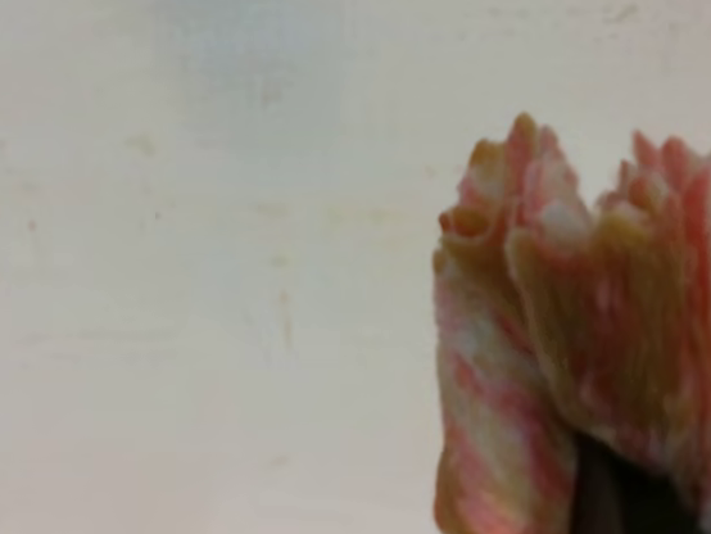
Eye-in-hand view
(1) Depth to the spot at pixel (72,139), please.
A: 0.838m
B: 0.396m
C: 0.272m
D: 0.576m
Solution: C: 0.272m
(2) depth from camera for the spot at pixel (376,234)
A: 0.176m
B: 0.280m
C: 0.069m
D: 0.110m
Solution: B: 0.280m
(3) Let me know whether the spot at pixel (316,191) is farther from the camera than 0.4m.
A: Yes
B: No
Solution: B: No
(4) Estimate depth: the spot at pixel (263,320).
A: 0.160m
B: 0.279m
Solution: B: 0.279m
